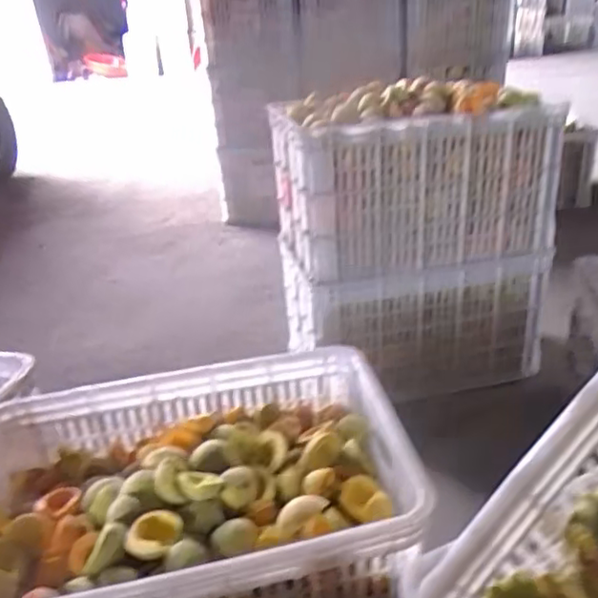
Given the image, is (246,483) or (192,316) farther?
(192,316)

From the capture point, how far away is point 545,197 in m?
1.205

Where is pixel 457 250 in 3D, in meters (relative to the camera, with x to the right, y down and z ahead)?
(0.323, -0.099, 1.246)

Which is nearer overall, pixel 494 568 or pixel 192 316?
pixel 494 568

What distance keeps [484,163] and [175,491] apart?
2.684ft

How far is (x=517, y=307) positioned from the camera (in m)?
1.308

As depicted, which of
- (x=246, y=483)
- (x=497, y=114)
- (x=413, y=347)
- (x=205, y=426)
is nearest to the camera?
(x=246, y=483)

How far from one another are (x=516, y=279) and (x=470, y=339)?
0.158m

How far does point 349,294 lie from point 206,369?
1.285ft

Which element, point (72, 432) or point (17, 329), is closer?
point (72, 432)

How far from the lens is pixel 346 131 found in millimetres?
1071

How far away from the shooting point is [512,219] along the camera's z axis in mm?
1220

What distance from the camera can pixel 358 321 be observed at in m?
1.241

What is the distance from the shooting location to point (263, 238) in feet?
8.180

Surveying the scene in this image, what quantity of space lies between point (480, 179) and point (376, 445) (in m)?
0.603

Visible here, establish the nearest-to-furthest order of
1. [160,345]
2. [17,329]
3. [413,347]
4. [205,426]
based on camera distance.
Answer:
[205,426] → [413,347] → [160,345] → [17,329]

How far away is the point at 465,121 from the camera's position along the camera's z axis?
43.60 inches

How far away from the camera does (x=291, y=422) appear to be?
35.56 inches

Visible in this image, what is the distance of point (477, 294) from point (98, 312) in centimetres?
141.6

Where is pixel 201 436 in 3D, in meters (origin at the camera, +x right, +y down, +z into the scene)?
(-0.127, 0.180, 0.809)

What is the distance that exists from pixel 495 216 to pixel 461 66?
4.624ft

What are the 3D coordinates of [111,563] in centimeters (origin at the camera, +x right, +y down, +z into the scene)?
(-18.9, 26.6, 62.2)

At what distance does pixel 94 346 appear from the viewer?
2027mm
